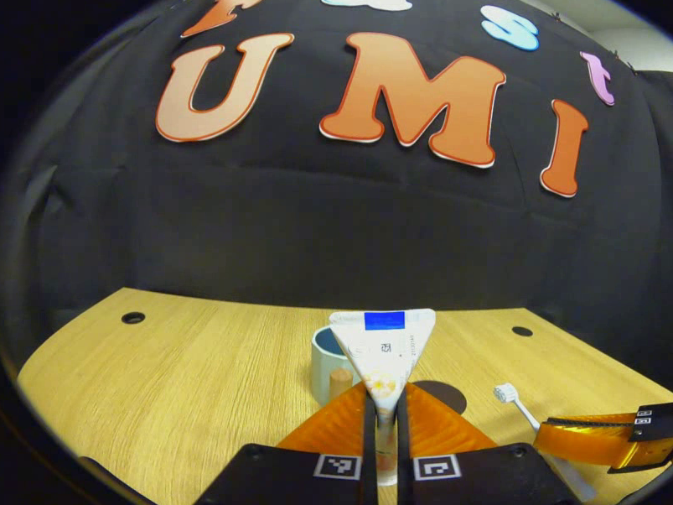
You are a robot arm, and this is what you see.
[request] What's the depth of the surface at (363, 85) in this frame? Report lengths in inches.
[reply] Approx. 17.8 inches
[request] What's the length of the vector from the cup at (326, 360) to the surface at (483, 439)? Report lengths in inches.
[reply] Approx. 9.2 inches
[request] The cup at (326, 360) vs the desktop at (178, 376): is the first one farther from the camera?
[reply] No
